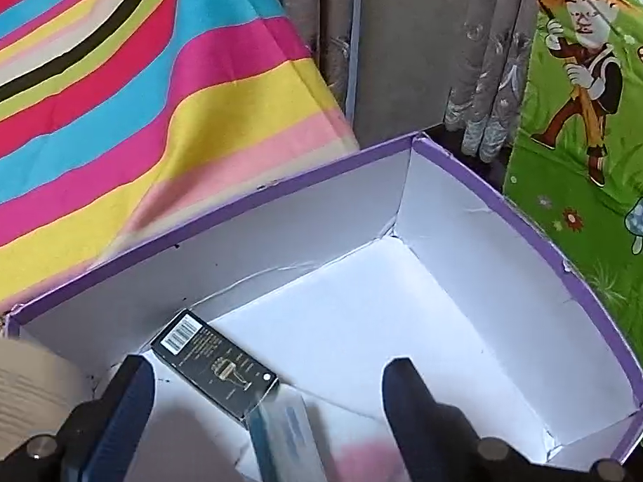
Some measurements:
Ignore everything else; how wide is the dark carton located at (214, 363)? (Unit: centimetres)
Close to 4 centimetres.
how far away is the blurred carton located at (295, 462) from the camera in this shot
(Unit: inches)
Estimated at 9 inches.
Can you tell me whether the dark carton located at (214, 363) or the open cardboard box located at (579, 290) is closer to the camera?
That would be the open cardboard box.
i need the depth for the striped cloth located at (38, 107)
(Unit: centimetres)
34 centimetres from the camera.
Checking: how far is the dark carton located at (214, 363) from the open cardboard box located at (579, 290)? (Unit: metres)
Somewhere around 0.23 metres.
